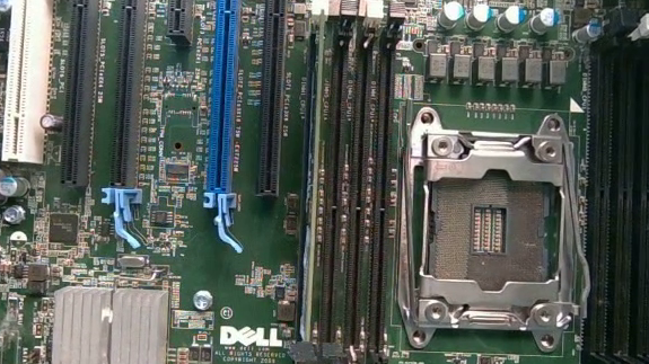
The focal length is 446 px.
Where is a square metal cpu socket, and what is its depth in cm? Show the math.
Position in the image: (494, 231)
Edges: (491, 329), (496, 133)
Size in the image = √((496 - 491)² + (329 - 133)²) = 196 px
Real size ≈ 8.3 cm
Distance = focal length · real size / size in the image = 446 · 8.3 / 196 = 18.9 cm
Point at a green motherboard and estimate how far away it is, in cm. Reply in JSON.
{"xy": [219, 306], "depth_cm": 19.0}
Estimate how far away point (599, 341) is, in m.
0.189
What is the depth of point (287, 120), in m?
0.193
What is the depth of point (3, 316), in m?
0.188
